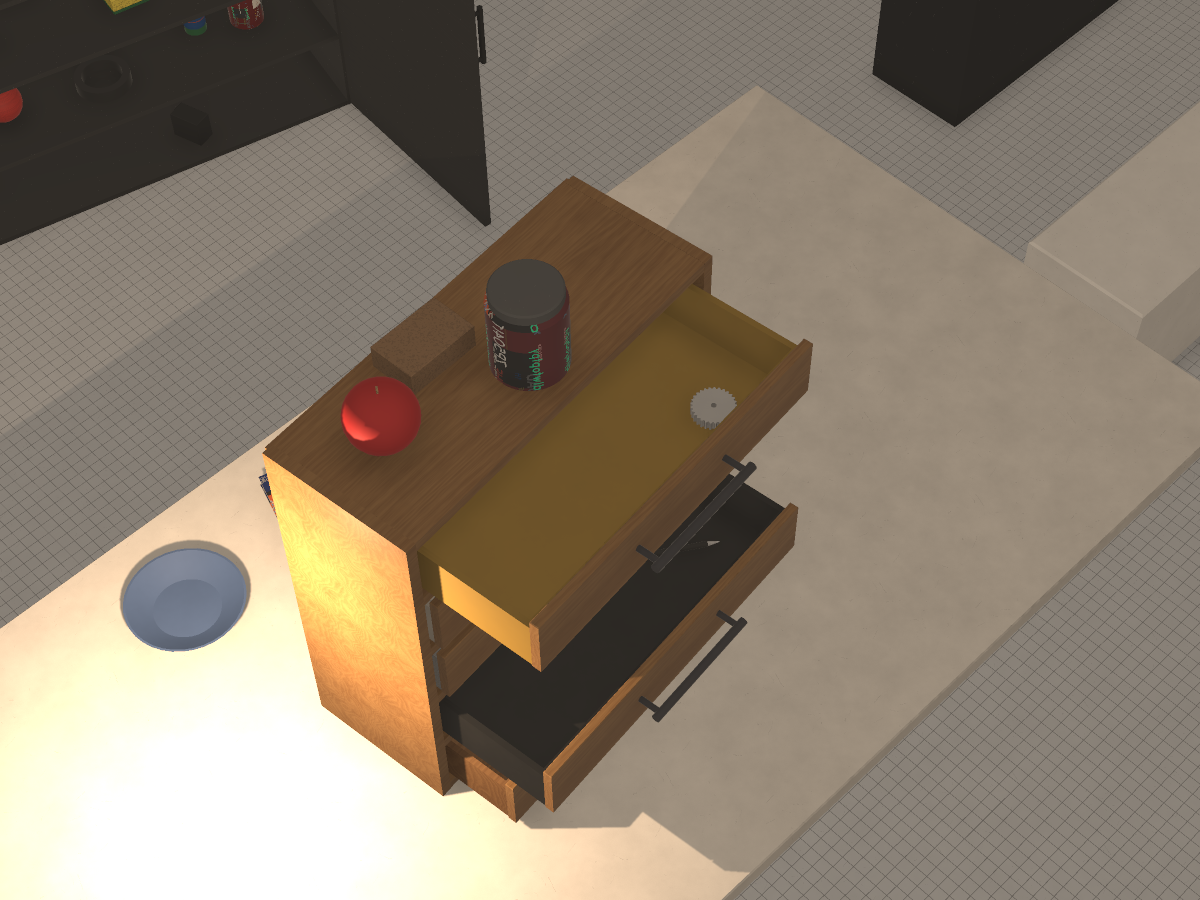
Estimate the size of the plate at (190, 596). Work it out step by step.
True span ≈ 15.3 cm
Edge pixels: (129, 627), (239, 572)
Apparent span = √((239 - 129)² + (627 - 572)²) = 123 px
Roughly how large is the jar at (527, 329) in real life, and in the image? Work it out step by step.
True span ≈ 13.9 cm
Edge pixels: (525, 259), (529, 390)
Apparent span = √((529 - 525)² + (390 - 259)²) = 131 px
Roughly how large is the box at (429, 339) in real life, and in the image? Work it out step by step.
True span ≈ 10.1 cm
Edge pixels: (386, 375), (459, 316)
Apparent span = √((459 - 386)² + (375 - 316)²) = 94 px
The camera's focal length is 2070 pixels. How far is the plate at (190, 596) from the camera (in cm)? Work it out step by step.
Depth = focal length × true span / apparent span = 2070 × 15.3 / 123 = 257.5 cm
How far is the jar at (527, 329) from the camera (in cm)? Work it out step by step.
Depth = focal length × true span / apparent span = 2070 × 13.9 / 131 = 219.6 cm
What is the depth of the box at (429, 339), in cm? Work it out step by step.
Depth = focal length × true span / apparent span = 2070 × 10.1 / 94 = 222.4 cm
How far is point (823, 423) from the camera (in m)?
2.814
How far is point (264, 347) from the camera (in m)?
3.726
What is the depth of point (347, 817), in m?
2.466
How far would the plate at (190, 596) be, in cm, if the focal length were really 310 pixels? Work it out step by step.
Depth = focal length × true span / apparent span = 310 × 15.3 / 123 = 38.6 cm
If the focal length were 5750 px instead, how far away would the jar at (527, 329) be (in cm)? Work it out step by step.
Depth = focal length × true span / apparent span = 5750 × 13.9 / 131 = 610.1 cm
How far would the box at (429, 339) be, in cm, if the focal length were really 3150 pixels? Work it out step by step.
Depth = focal length × true span / apparent span = 3150 × 10.1 / 94 = 338.5 cm
